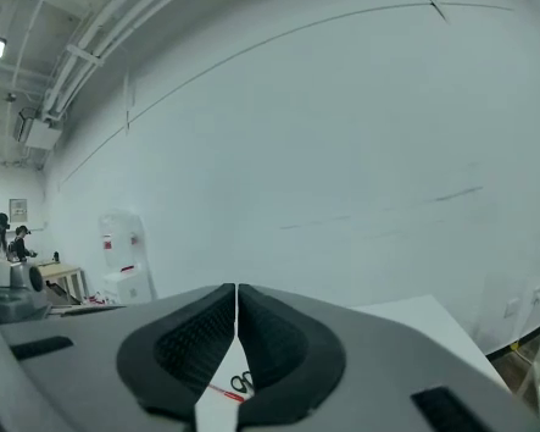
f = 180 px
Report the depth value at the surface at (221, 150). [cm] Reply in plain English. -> The depth of the surface at (221, 150) is 98.5 cm.
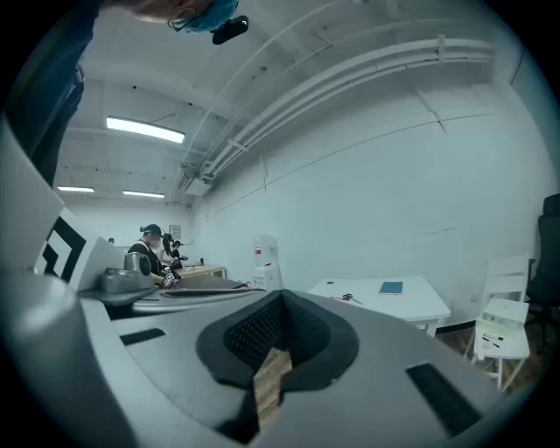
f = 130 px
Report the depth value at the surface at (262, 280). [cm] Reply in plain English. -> The depth of the surface at (262, 280) is 175.4 cm.
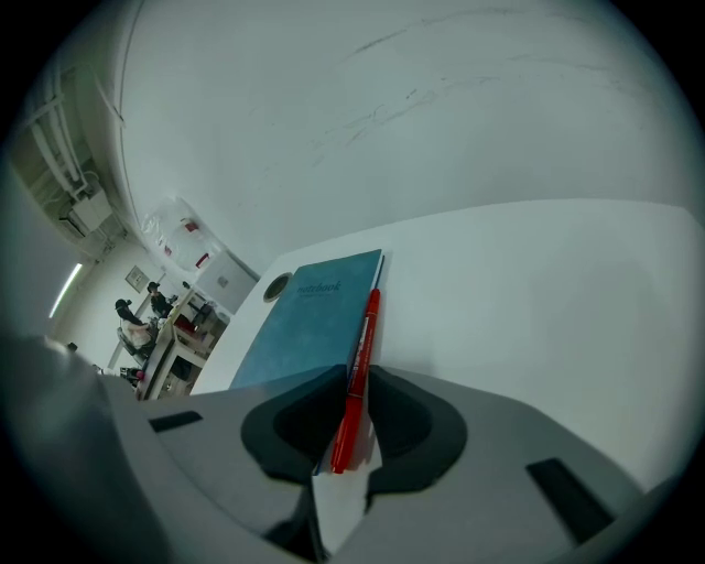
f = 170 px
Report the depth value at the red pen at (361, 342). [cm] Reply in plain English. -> The depth of the red pen at (361, 342) is 12.4 cm.
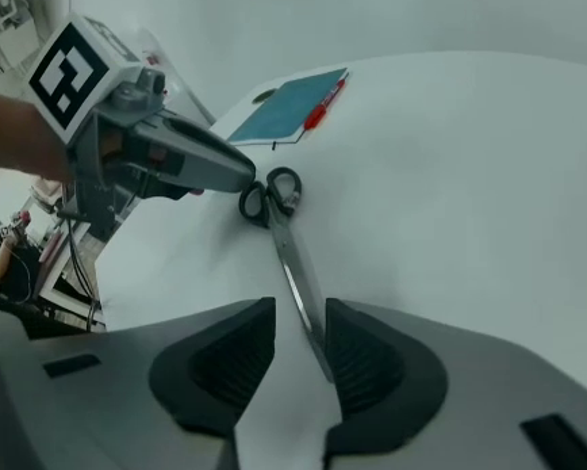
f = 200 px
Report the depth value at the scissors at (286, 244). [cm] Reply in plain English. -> The depth of the scissors at (286, 244) is 15.6 cm.
